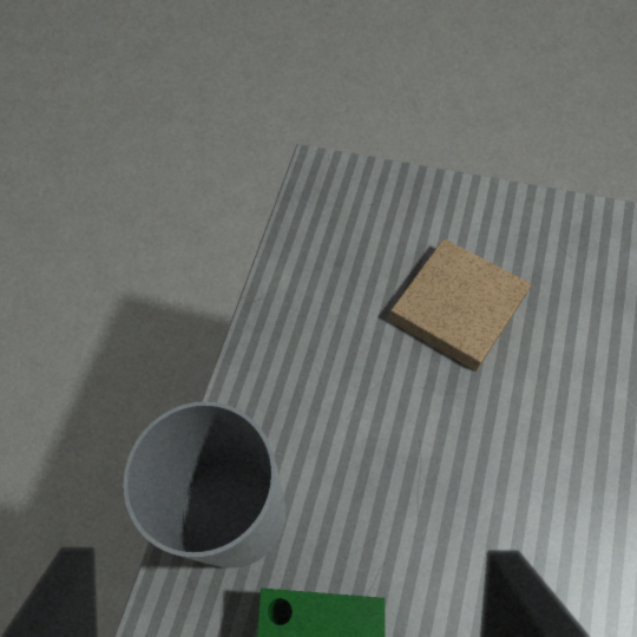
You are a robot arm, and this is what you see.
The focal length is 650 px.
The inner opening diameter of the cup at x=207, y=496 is 8.6 cm.
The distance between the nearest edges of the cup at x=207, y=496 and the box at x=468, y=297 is 16.0 cm.
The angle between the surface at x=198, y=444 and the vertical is 3 degrees.
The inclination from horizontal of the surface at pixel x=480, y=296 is 0 degrees.
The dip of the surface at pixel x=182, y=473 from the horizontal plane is 87 degrees.
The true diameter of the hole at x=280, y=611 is 1.6 cm.
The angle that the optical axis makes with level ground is 64 degrees.
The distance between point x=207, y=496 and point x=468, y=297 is 26.0 cm.
